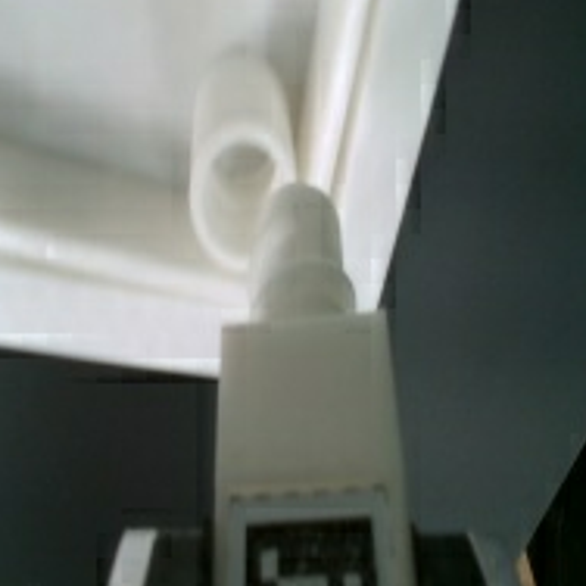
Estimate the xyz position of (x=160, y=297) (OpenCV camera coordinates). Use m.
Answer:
(-0.044, 0.001, 0.161)

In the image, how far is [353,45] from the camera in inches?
5.27

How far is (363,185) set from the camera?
0.152 meters

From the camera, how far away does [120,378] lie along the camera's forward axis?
21.3cm

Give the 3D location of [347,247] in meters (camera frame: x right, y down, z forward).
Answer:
(0.018, -0.008, 0.161)

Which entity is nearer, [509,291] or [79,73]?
[79,73]

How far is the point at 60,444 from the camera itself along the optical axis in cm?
22.6

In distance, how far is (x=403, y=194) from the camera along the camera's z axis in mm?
154

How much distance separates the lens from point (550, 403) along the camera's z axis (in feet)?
0.814

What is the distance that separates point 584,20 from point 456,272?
0.222ft

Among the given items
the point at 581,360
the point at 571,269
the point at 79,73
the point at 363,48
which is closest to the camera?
the point at 363,48

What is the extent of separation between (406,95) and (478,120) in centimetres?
5.3

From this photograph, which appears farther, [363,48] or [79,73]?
[79,73]

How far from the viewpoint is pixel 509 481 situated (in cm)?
27.1

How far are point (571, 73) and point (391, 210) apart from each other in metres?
0.076

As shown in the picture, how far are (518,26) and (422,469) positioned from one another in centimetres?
13.6

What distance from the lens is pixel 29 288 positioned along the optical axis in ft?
0.506

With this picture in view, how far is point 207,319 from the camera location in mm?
165

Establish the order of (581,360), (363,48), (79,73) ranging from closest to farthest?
(363,48) < (79,73) < (581,360)

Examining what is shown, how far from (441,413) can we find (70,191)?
17.5 centimetres

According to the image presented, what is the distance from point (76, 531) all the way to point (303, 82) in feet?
0.594

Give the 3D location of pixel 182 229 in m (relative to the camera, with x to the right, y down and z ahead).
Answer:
(-0.038, -0.012, 0.168)
